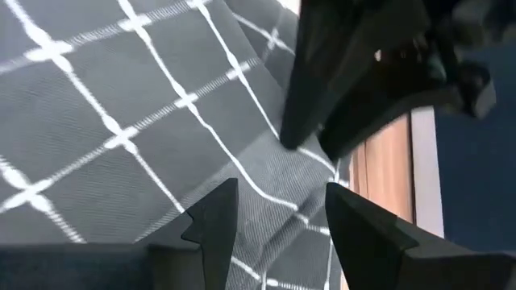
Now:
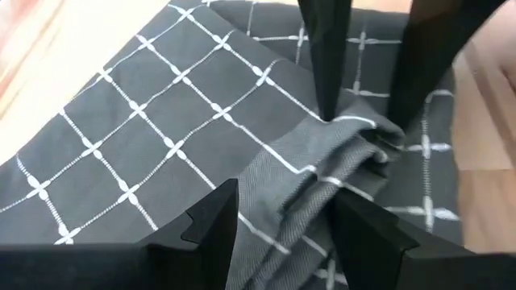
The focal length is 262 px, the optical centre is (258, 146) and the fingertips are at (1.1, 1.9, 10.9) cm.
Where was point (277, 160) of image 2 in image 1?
[245, 178]
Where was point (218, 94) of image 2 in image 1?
[182, 71]
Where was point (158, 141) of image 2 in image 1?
[90, 115]
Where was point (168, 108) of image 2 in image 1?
[108, 65]
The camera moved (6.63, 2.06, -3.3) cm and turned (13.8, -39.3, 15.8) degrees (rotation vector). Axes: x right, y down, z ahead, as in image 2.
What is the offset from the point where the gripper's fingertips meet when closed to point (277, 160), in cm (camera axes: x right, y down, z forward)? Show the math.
Same point in image 1: (245, 178)
Lens distortion: small
With the camera's turn undone = (245, 178) rotated by (-13.8, 39.3, -15.8) degrees = (483, 237)
Parallax in x = 483 − 277 = 206 px
Pixels from centre = 483 − 258 = 225 px
Depth = (focal length × move right − pixels from centre × move ahead) ÷ parallax = (262 × 6.63 − 225 × (-3.3)) ÷ 206 = (1737.06 − (-742.5)) ÷ 206 = 2479.56 ÷ 206 = 12.0 cm
Right of the camera = (x − centre x) × depth ÷ focal length = (277 − 258) × 12.0 ÷ 262 = 0.9 cm
Down from the camera = (y − centre y) × depth ÷ focal length = (160 − 146) × 12.0 ÷ 262 = 0.6 cm
Offset = (right, down, depth) − fingertips = (0.9, 0.6, 12.0) − (1.1, 1.9, 10.9) = (-0.2, -1.3, 1.1) cm
Is that point where the fingertips would close? maybe
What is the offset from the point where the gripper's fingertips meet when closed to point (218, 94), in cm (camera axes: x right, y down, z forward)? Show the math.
Same point in image 1: (182, 71)
Lens distortion: small
With the camera's turn undone = (182, 71) rotated by (-13.8, 39.3, -15.8) degrees = (359, 134)
Parallax in x = 359 − 218 = 141 px
Pixels from centre = 359 − 258 = 101 px
Depth = (focal length × move right − pixels from centre × move ahead) ÷ parallax = (262 × 6.63 − 101 × (-3.3)) ÷ 141 = (1737.06 − (-333.3)) ÷ 141 = 2070.36 ÷ 141 = 14.7 cm
Right of the camera = (x − centre x) × depth ÷ focal length = (218 − 258) × 14.7 ÷ 262 = -2.2 cm
Down from the camera = (y − centre y) × depth ÷ focal length = (94 − 146) × 14.7 ÷ 262 = -2.9 cm
Offset = (right, down, depth) − fingertips = (-2.2, -2.9, 14.7) − (1.1, 1.9, 10.9) = (-3.3, -4.8, 3.8) cm
Is that point where the fingertips would close? no
